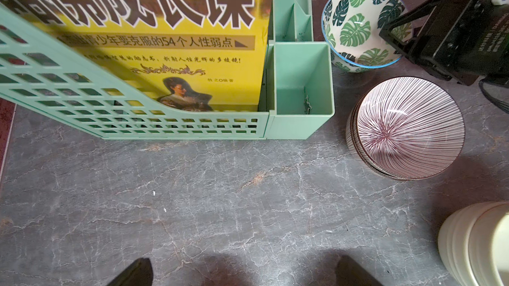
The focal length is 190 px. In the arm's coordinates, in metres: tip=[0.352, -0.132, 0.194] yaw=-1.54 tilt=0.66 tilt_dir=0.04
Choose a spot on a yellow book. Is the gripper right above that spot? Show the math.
Yellow book: pixel (181, 42)
Spot straight below the gripper: (244, 221)
Error right in the picture: about -0.043 m
Error up in the picture: about 0.130 m
Picture right, in the arm's axes = (cos(yaw), sin(yaw)) = (cos(-1.54), sin(-1.54)) = (0.031, -1.000)
Picture up, in the arm's axes = (-sin(yaw), cos(yaw)) = (1.000, 0.031)
Move = error right * picture right + error up * picture up = -0.043 * (0.031, -1.000) + 0.130 * (1.000, 0.031) = (0.129, 0.047) m
Goal = tip + move = (0.352, -0.132) + (0.129, 0.047) = (0.481, -0.085) m
Distance to move = sqrt(0.129^2 + 0.047^2) = 0.137 m
Lined up (within 0.02 m)? 0.137 >= 0.02, so no
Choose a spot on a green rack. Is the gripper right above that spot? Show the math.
Green rack: pixel (26, 67)
Spot straight below the gripper: (244, 221)
Error right in the picture: about -0.154 m
Error up in the picture: about 0.117 m
Picture right, in the arm's axes = (cos(yaw), sin(yaw)) = (cos(-1.54), sin(-1.54)) = (0.031, -1.000)
Picture up, in the arm's axes = (-sin(yaw), cos(yaw)) = (1.000, 0.031)
Move = error right * picture right + error up * picture up = -0.154 * (0.031, -1.000) + 0.117 * (1.000, 0.031) = (0.112, 0.158) m
Goal = tip + move = (0.352, -0.132) + (0.112, 0.158) = (0.464, 0.026) m
Distance to move = sqrt(0.112^2 + 0.158^2) = 0.194 m
Lined up (within 0.02 m)? 0.194 >= 0.02, so no
